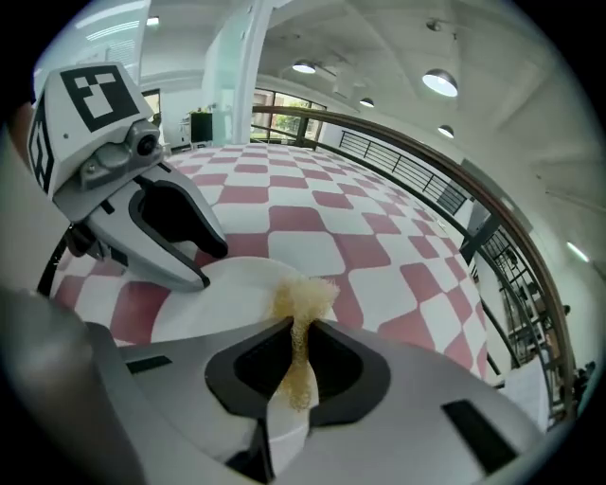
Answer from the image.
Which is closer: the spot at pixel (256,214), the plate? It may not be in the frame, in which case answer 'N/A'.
Going with the plate.
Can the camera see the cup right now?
no
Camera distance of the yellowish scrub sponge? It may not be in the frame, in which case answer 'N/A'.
Roughly 9.9 centimetres.
